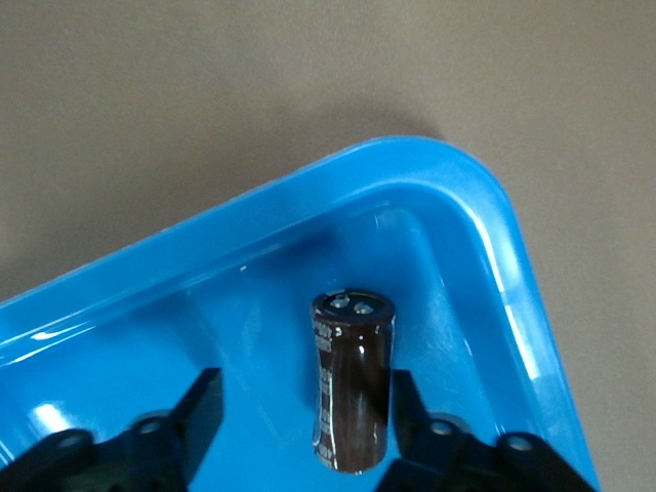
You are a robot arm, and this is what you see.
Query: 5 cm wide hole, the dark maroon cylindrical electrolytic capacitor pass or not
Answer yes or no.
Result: Yes
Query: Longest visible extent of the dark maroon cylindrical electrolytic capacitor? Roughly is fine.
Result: 7 cm
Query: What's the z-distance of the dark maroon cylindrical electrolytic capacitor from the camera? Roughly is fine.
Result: 13 cm
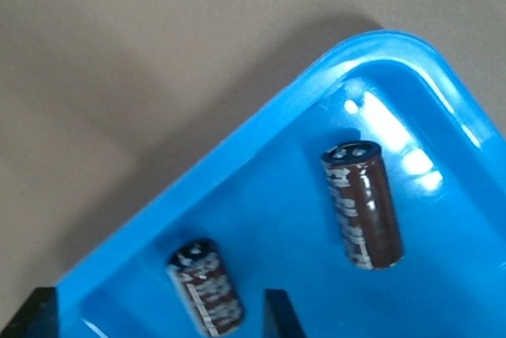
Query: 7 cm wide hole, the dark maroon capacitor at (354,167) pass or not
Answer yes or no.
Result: Yes
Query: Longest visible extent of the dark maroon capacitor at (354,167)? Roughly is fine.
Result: 7 cm
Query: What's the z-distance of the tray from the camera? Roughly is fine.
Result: 27 cm
